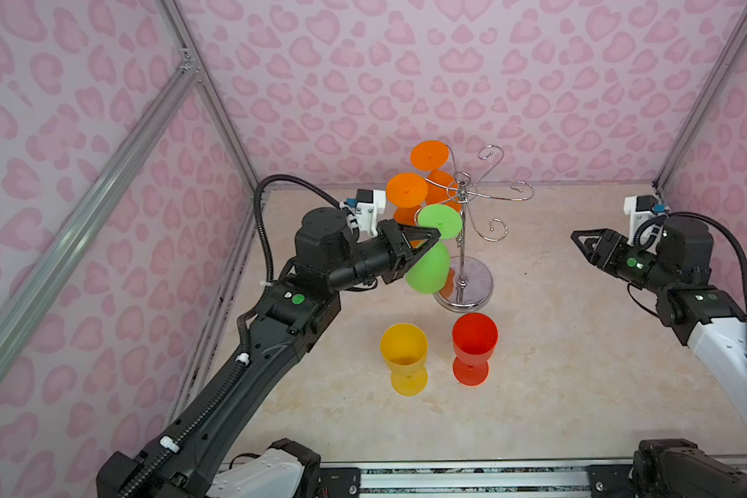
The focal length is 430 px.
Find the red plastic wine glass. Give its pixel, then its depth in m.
(474, 337), 0.764 m
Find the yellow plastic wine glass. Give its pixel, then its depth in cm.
(403, 345), 80.4 cm
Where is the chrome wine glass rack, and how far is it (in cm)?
(468, 285), 104.2 cm
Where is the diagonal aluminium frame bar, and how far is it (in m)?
(103, 197), 0.672 m
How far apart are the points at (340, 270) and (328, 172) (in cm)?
69.7
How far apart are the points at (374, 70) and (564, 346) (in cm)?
75.8
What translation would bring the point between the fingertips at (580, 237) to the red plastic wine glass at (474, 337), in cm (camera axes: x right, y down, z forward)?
-20.0, 17.8, -2.9
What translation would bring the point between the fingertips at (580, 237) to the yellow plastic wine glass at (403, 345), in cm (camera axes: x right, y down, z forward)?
-33.2, 20.5, 1.1
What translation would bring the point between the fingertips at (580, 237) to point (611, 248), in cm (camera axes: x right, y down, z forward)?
1.5, 1.4, -10.5
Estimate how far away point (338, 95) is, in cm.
104.2
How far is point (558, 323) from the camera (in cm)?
95.6
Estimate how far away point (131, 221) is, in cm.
78.9
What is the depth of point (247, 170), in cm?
118.9
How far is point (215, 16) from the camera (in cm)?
88.9
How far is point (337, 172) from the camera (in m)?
1.227
